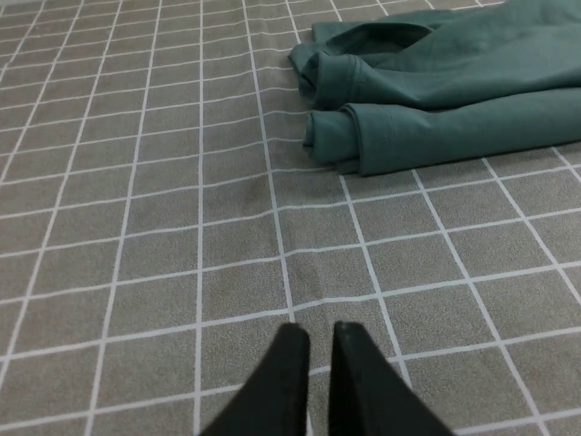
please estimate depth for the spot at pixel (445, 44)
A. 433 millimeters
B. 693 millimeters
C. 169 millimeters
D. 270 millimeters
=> A.
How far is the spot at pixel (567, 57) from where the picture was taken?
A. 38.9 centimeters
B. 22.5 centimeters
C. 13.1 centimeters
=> A.
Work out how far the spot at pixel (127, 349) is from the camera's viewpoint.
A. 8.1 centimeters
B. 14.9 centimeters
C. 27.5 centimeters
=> C.
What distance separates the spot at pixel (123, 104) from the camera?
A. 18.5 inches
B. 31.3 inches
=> A.
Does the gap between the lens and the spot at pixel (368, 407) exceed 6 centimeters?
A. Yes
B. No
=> A.
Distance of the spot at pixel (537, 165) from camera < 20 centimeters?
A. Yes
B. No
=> B.
